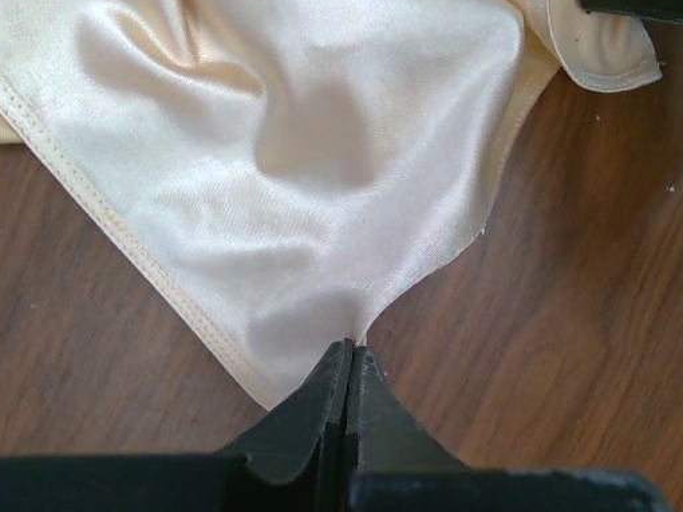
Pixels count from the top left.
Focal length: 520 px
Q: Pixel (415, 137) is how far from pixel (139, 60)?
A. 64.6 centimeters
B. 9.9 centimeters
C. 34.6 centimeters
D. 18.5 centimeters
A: B
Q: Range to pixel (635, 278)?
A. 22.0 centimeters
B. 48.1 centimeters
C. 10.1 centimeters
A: A
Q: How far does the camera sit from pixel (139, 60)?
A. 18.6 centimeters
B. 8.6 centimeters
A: A
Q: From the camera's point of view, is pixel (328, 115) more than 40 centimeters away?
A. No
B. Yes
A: A
